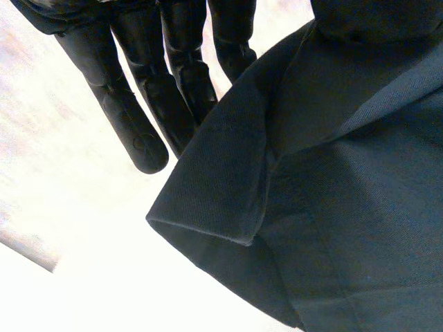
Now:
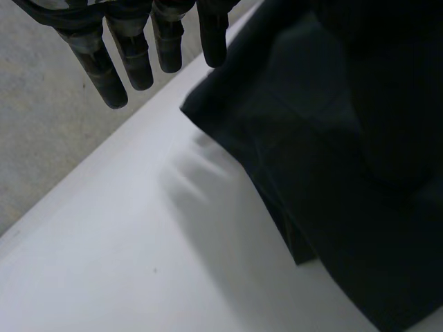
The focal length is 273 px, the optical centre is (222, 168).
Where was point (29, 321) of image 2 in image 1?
out of view
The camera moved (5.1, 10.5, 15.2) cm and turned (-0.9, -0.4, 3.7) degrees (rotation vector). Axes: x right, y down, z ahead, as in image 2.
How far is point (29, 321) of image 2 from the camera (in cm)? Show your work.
Match in image 1: out of view, so can't triangulate
Estimated depth ≈ 26.9 cm
